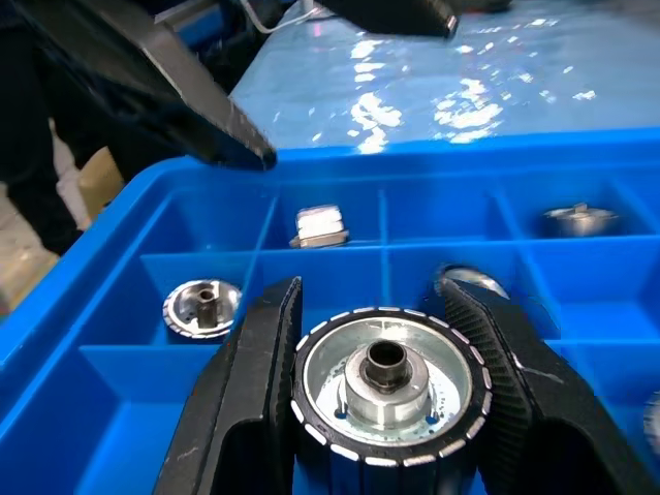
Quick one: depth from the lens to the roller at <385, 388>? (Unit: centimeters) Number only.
6.8
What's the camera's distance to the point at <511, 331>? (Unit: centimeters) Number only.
7.3
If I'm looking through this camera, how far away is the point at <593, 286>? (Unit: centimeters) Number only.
16.0
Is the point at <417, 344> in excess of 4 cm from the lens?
Yes.
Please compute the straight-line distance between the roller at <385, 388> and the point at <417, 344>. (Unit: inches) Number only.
0.7
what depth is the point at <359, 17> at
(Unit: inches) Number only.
4.7
